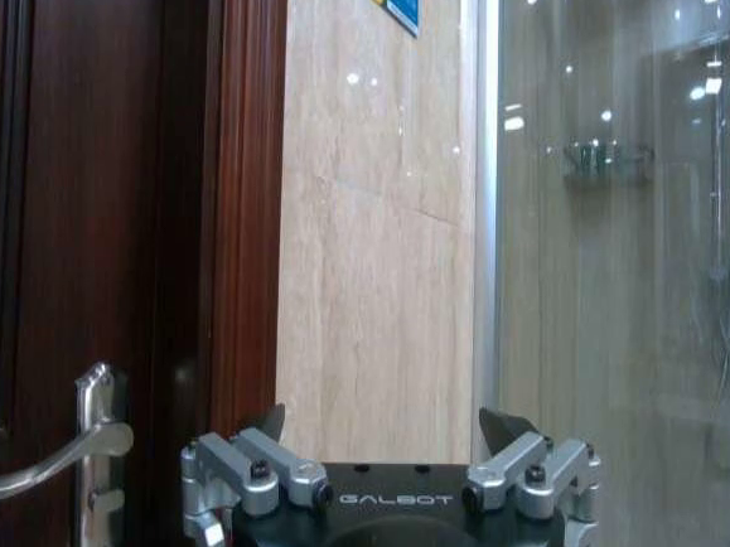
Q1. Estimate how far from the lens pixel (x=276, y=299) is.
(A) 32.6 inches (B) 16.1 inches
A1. B

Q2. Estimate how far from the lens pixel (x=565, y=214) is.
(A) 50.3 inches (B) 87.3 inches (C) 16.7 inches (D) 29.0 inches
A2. D

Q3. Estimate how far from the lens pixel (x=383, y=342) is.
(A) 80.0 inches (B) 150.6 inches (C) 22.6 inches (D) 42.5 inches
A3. C

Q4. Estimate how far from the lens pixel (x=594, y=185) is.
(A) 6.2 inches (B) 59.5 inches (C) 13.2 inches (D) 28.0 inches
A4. D

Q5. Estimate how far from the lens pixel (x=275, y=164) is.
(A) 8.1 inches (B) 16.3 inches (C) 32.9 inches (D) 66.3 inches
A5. B

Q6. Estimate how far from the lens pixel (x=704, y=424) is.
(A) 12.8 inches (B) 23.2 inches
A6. B

